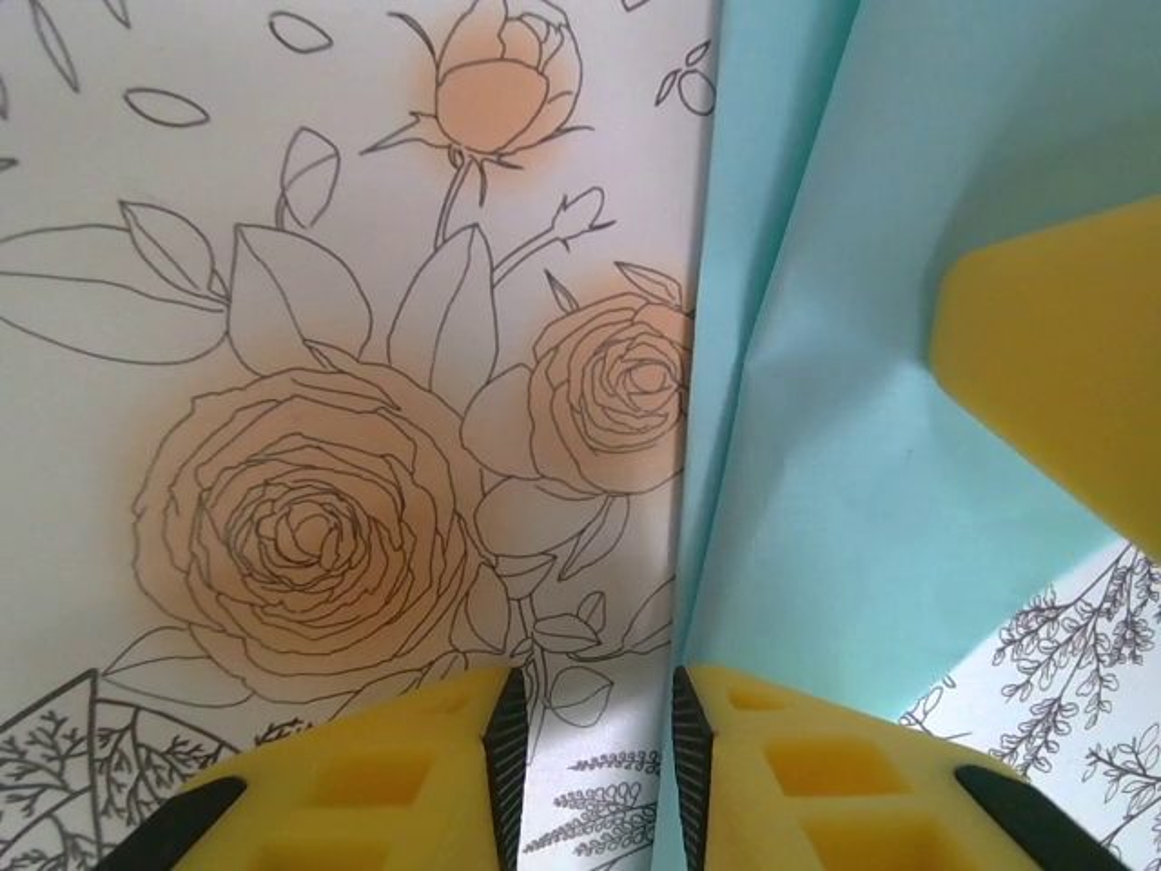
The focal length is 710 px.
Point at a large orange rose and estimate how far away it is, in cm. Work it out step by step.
Pixel: (309, 503)
Edge pixels: (142, 586), (480, 480)
Size in the image = sqrt((480 - 142)**2 + (586 - 480)**2) = 354 px
Real size ~ 4.0 cm
Depth = focal length * real size / size in the image = 710 * 4.0 / 354 = 8.0 cm
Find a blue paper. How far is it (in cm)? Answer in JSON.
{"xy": [880, 530], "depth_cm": 10.0}
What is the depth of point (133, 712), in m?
0.082
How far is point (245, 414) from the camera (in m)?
0.079
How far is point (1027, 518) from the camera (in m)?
0.107
